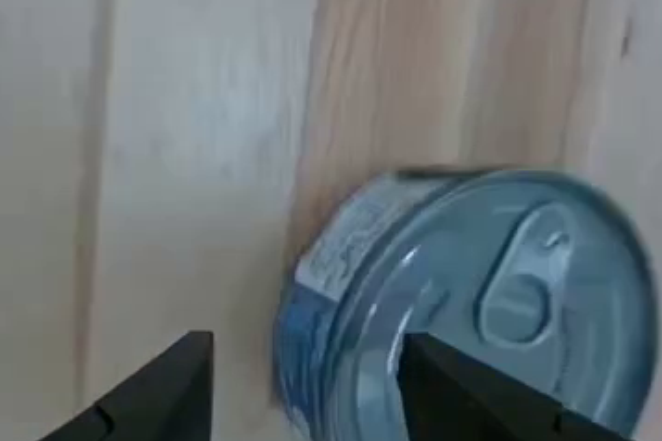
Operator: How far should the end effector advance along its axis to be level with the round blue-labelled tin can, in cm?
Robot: 2.0
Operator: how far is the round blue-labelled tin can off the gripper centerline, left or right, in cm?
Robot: 3.9 right
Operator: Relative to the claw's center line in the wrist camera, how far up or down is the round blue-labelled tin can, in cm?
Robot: 1.1 up
